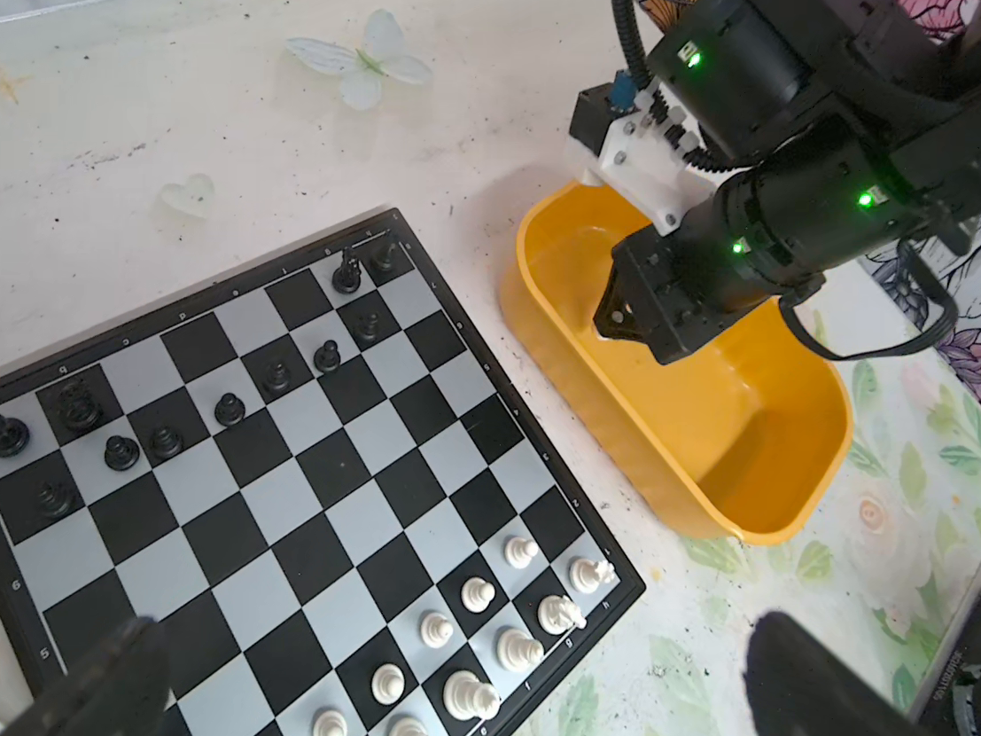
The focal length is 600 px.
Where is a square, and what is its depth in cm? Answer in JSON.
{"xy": [255, 596], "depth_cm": 30.1}
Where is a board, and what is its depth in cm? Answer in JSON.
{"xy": [320, 519], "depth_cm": 32.5}
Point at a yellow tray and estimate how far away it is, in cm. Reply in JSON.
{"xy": [722, 430], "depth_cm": 44.8}
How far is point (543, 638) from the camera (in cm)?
33.5
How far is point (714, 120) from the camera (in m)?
0.25
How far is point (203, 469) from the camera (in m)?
0.32
